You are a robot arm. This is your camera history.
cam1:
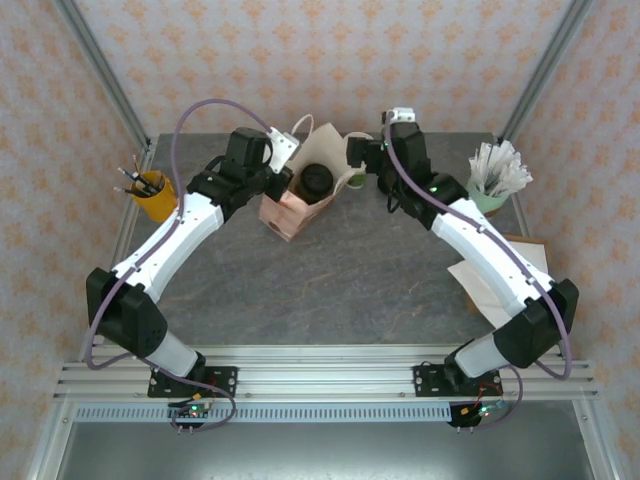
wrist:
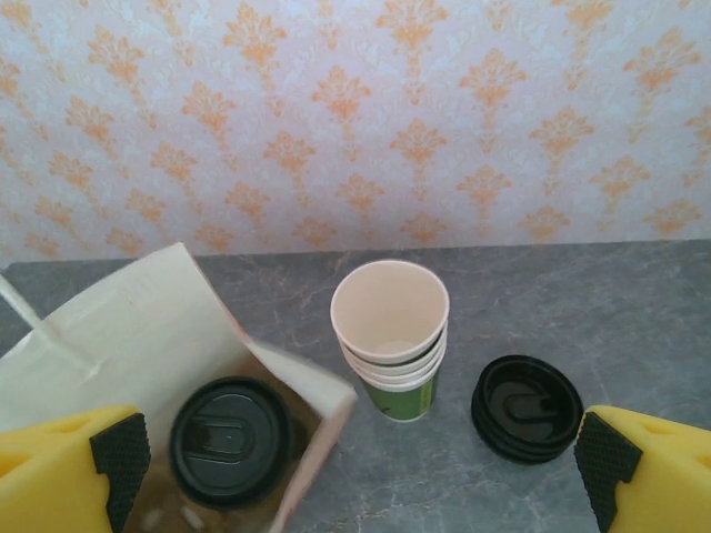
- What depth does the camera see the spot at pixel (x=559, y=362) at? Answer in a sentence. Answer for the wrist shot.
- The depth is 44.2 centimeters.
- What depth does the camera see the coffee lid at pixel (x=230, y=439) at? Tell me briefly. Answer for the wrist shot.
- Depth: 30.5 centimeters.
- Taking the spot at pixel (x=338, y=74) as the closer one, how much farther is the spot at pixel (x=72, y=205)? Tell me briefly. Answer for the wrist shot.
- About 17.0 centimeters.
